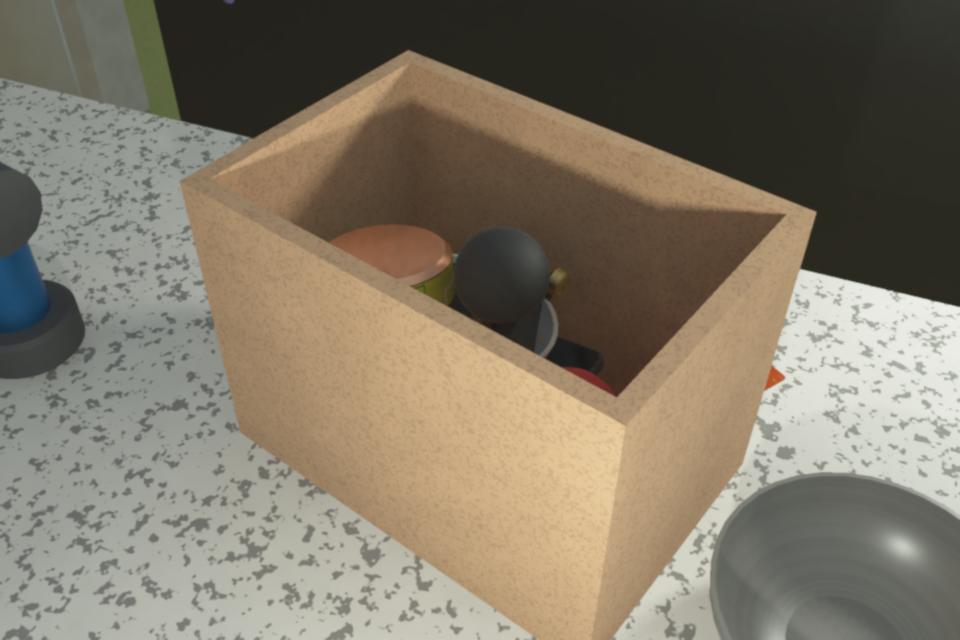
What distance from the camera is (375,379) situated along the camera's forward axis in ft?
1.814

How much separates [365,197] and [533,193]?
12.1 cm

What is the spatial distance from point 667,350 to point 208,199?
0.271 metres

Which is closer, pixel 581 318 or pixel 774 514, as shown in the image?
pixel 774 514

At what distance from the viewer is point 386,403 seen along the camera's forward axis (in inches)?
22.04

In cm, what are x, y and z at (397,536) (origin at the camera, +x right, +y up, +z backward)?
(-5.4, -14.1, -64.7)

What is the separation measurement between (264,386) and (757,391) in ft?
1.046

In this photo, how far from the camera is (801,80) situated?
1.127m

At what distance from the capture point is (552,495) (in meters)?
0.504

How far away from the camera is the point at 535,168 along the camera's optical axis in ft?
2.146

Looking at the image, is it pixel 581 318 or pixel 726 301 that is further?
pixel 581 318

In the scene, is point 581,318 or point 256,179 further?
point 581,318

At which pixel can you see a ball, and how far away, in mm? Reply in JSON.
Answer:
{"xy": [501, 275], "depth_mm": 557}

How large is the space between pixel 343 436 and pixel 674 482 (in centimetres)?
20.4

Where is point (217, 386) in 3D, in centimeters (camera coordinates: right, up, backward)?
(-19.9, -5.0, -75.3)

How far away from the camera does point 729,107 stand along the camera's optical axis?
3.876ft

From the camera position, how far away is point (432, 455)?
0.559 meters

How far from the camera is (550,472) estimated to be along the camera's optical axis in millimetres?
493
